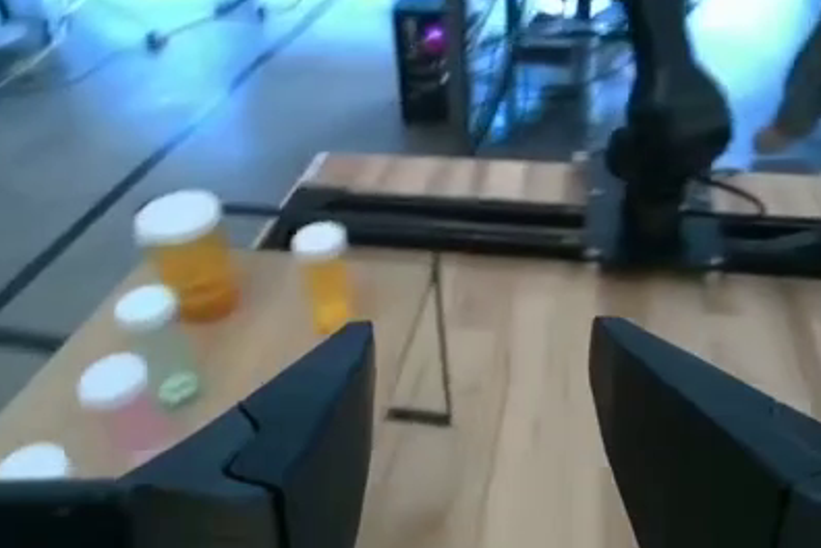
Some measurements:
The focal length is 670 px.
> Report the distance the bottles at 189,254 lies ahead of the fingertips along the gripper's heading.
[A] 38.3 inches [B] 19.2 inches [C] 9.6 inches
C
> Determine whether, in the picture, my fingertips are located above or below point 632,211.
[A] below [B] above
A
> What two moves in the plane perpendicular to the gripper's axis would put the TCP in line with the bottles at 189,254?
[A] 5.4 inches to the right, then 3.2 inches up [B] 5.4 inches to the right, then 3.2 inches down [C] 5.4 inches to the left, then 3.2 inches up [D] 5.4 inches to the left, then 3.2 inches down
D
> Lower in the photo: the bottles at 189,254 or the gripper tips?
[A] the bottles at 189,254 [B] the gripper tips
B
